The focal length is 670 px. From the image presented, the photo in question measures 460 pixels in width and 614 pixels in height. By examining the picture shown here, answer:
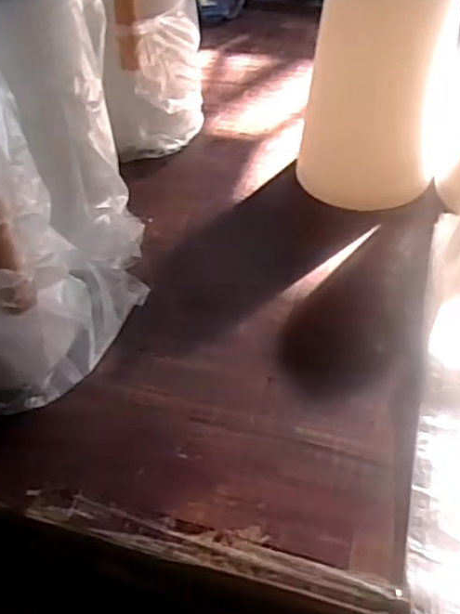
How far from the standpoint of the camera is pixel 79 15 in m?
0.52

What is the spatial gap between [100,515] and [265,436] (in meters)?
0.13

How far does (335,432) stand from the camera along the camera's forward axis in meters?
0.49

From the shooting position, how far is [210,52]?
2.952ft

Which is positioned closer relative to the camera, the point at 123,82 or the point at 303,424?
the point at 303,424

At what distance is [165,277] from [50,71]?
194mm

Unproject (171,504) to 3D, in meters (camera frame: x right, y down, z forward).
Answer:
(-0.039, 0.133, 0.442)

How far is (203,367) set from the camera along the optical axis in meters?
0.53

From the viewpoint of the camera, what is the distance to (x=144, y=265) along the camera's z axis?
1.998ft

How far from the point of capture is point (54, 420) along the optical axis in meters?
0.50

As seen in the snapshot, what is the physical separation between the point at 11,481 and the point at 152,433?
0.348ft

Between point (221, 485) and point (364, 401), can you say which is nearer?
point (221, 485)

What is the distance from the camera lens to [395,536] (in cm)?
42.3

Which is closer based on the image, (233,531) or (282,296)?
(233,531)

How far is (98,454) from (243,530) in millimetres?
119

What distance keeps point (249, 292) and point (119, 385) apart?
0.514ft

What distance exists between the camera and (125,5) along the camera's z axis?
2.053 feet

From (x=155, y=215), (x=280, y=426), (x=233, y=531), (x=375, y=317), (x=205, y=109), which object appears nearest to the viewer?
(x=233, y=531)

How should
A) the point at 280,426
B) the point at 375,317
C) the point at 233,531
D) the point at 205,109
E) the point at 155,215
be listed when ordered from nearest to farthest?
the point at 233,531 → the point at 280,426 → the point at 375,317 → the point at 155,215 → the point at 205,109

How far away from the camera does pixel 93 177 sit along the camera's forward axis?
0.57 meters

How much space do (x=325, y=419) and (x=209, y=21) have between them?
2.144 ft

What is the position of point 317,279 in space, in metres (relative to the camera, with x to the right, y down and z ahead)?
(0.075, -0.023, 0.606)

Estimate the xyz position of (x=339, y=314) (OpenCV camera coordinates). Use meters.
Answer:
(0.090, 0.007, 0.570)
